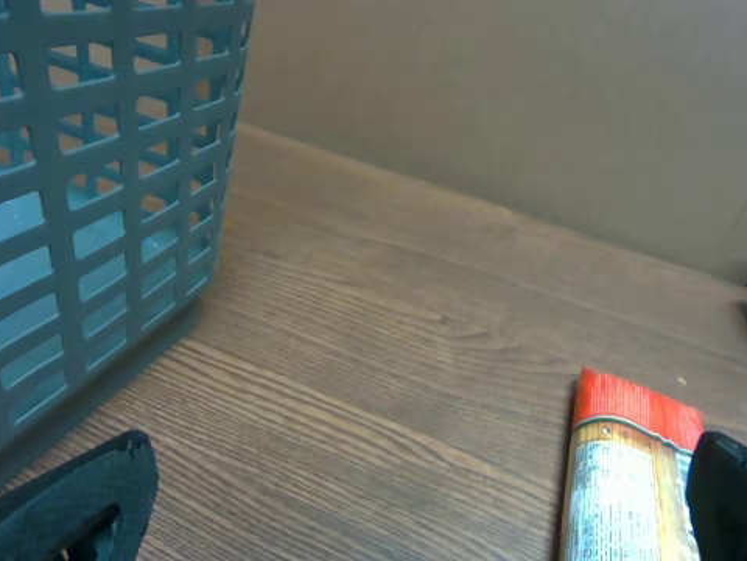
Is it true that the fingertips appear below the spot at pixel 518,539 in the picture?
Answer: no
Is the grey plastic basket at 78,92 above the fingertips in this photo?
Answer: yes
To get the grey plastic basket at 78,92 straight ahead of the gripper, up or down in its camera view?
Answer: up
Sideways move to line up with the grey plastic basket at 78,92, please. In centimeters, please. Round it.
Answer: left 11 centimetres
